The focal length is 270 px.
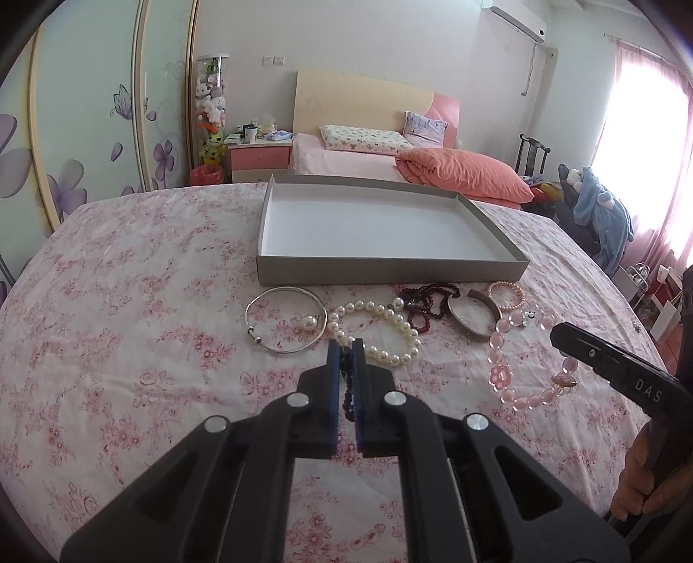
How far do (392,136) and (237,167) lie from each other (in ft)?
3.98

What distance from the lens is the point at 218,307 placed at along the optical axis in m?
0.21

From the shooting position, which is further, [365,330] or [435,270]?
[435,270]

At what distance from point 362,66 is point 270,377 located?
2.36m

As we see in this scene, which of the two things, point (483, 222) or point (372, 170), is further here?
point (372, 170)

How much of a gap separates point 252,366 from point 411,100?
2416 millimetres

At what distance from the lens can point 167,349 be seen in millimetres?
173

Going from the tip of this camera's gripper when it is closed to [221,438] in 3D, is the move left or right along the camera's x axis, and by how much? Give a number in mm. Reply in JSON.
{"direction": "left", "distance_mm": 32}

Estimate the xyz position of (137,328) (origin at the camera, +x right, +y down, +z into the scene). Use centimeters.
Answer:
(-18.3, 4.0, 17.9)

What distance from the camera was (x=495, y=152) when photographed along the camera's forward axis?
239.1 centimetres

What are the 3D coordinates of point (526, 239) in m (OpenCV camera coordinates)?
(0.351, -0.084, 0.426)

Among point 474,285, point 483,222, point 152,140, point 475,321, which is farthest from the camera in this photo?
point 152,140

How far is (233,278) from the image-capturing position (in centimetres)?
24.4

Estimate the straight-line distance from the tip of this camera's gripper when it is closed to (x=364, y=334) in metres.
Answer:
0.09

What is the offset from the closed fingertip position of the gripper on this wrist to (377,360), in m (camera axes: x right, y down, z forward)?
(0.025, 0.025, 0.067)

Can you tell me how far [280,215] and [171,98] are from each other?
1830 millimetres

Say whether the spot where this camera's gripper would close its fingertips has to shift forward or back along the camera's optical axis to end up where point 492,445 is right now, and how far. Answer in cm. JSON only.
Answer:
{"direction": "back", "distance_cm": 7.8}

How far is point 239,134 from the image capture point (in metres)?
1.71

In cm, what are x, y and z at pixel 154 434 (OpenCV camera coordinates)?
(-12.8, 10.2, 12.2)

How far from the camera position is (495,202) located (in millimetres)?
1230

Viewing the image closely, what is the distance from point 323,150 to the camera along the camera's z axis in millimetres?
1607

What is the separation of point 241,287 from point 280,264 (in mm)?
48

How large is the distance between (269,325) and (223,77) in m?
2.17

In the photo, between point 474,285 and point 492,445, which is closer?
point 492,445

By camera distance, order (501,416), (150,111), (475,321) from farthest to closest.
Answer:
(150,111) → (475,321) → (501,416)

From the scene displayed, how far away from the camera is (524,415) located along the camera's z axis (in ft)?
0.55

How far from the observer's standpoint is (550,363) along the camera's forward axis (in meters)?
0.21
